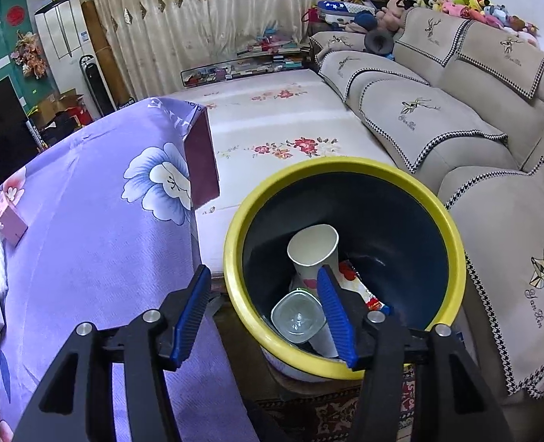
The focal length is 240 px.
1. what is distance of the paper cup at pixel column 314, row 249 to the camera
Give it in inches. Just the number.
11.7
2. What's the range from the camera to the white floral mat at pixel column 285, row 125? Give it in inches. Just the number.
48.8
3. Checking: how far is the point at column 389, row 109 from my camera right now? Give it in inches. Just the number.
33.3
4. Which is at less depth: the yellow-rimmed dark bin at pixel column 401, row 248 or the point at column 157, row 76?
yellow-rimmed dark bin at pixel column 401, row 248
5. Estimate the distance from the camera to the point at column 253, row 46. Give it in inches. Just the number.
79.1
